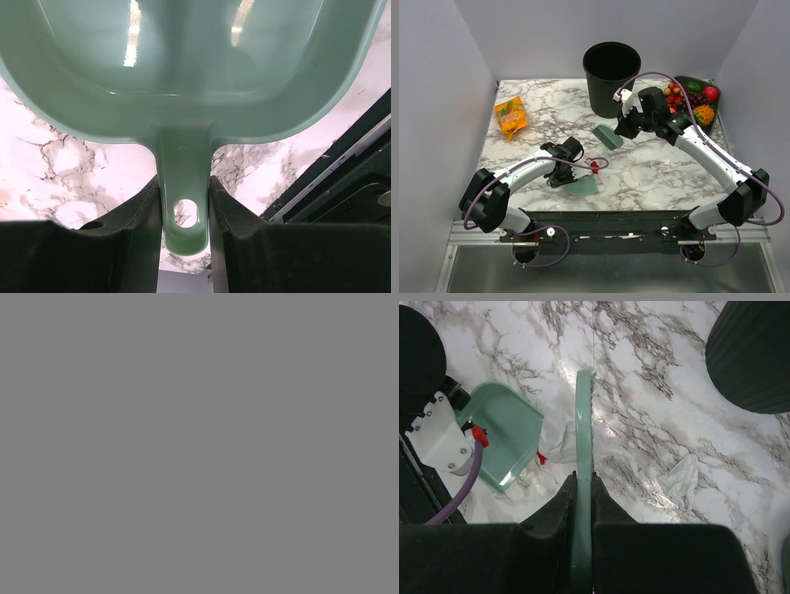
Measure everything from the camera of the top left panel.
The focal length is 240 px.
A straight line from the dustpan at (182, 67) to the surface at (157, 188) would be 62 millimetres long.
A straight line from the surface at (320, 272) to the surface at (191, 175) would be 90 millimetres long.
A straight line from the surface at (127, 261) to the surface at (182, 162) would be 61 millimetres long.
A straight line from the surface at (263, 164) to the surface at (341, 121) would be 62 millimetres long.
